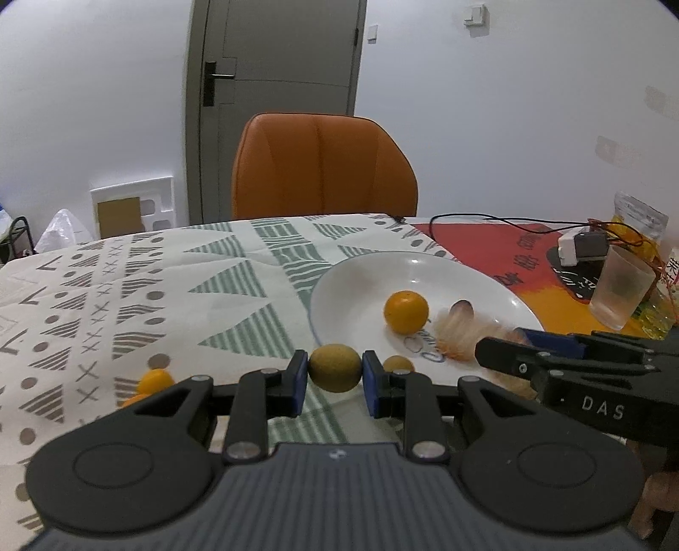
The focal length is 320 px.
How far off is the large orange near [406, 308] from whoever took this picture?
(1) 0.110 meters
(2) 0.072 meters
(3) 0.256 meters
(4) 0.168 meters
3
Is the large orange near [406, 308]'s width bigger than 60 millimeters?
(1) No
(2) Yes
1
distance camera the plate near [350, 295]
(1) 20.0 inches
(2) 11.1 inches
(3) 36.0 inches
2
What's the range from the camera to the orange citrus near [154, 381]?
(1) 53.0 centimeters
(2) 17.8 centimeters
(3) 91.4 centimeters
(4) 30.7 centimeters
2
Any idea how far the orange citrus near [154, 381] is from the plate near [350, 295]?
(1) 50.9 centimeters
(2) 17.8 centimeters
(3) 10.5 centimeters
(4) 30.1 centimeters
2
